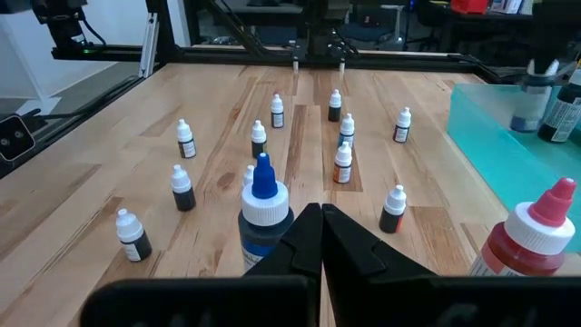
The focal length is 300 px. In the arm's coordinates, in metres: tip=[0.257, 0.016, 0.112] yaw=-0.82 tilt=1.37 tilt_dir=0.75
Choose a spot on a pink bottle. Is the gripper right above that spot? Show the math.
Pink bottle: at (532, 241)
Spot straight below the gripper: below the picture
Error right in the picture: about 0.114 m
Error up in the picture: about 0.027 m
Picture right, in the arm's axes = (cos(yaw), sin(yaw)) = (cos(-0.82), sin(-0.82)) = (0.682, -0.731)
Picture up, in the arm's axes = (-sin(yaw), cos(yaw)) = (0.731, 0.682)
Move = error right * picture right + error up * picture up = 0.114 * (0.682, -0.731) + 0.027 * (0.731, 0.682) = (0.097, -0.065) m
Target = tip + move = (0.257, 0.016) + (0.097, -0.065) = (0.354, -0.049) m
Distance to move = sqrt(0.097^2 + (-0.065)^2) = 0.117 m
Lined up (within 0.02 m)? 0.117 >= 0.02, so no
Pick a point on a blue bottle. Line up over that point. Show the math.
Blue bottle: at (264, 218)
Spot straight below the gripper: below the picture
Error right in the picture: about -0.028 m
Error up in the picture: about 0.041 m
Picture right, in the arm's axes = (cos(yaw), sin(yaw)) = (cos(-0.82), sin(-0.82)) = (0.682, -0.731)
Picture up, in the arm's axes = (-sin(yaw), cos(yaw)) = (0.731, 0.682)
Move = error right * picture right + error up * picture up = -0.028 * (0.682, -0.731) + 0.041 * (0.731, 0.682) = (0.011, 0.048) m
Target = tip + move = (0.257, 0.016) + (0.011, 0.048) = (0.268, 0.064) m
Distance to move = sqrt(0.011^2 + 0.048^2) = 0.049 m
Lined up before the move (within 0.02 m)? 0.049 >= 0.02, so no
